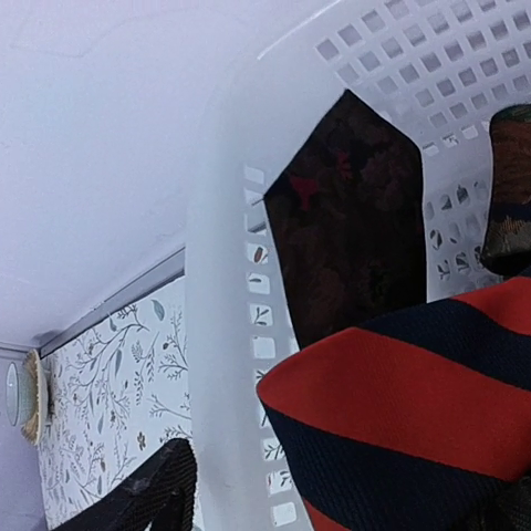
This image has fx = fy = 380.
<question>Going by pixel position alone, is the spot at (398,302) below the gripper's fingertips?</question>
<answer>no</answer>
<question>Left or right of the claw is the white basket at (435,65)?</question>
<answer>right</answer>
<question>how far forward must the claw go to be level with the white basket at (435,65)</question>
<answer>about 9.1 cm</answer>
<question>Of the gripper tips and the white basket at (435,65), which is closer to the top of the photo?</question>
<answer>the white basket at (435,65)</answer>
